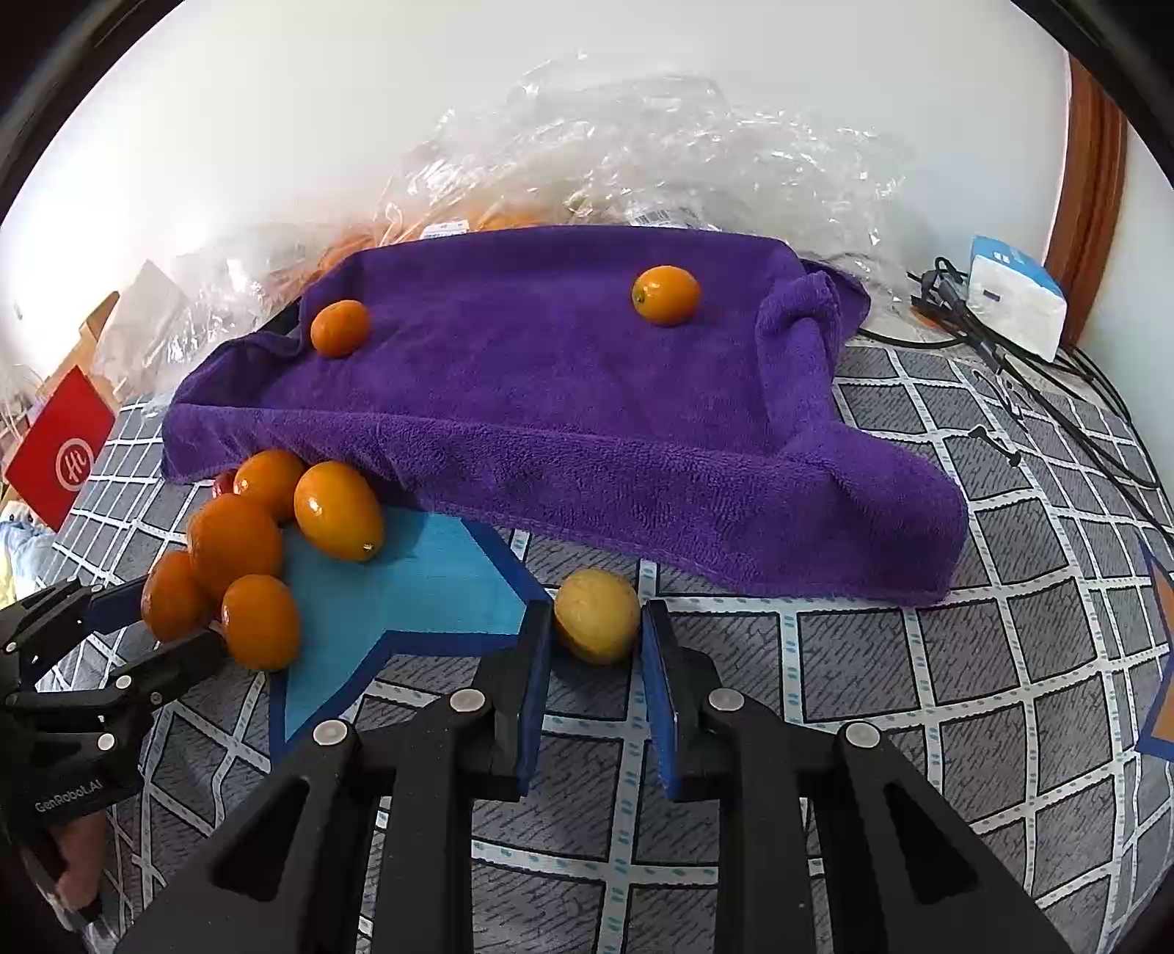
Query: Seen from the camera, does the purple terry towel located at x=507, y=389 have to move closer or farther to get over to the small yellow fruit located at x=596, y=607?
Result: closer
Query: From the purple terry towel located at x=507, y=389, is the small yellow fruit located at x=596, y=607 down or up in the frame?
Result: down
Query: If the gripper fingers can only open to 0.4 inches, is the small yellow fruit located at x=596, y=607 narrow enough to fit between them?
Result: no
